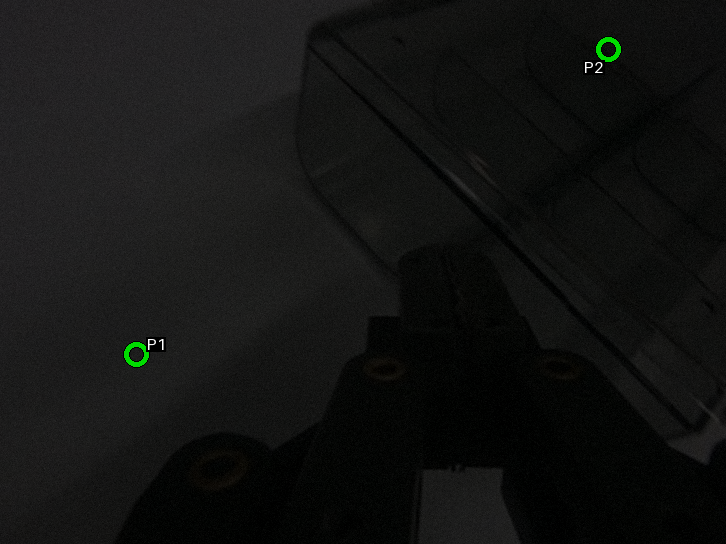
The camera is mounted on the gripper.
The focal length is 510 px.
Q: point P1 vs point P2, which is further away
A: Point P2.
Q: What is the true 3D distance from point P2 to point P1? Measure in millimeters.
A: 257 mm.
